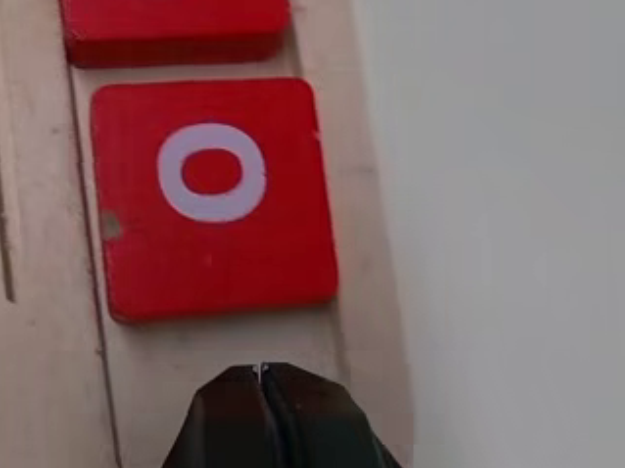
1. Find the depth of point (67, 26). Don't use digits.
one hundred ten millimetres
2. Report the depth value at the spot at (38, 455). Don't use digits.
one hundred two millimetres
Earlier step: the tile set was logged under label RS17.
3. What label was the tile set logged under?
The tile set was logged under label RS17.
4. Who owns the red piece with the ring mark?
The photo can't show who owns it.
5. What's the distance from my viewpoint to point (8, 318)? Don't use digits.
one hundred five millimetres
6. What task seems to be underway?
The gripper seems to be picking up or placing flat red pieces on a wooden surface.
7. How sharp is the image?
Somewhat soft and blurry.
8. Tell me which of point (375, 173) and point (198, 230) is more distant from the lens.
point (375, 173)
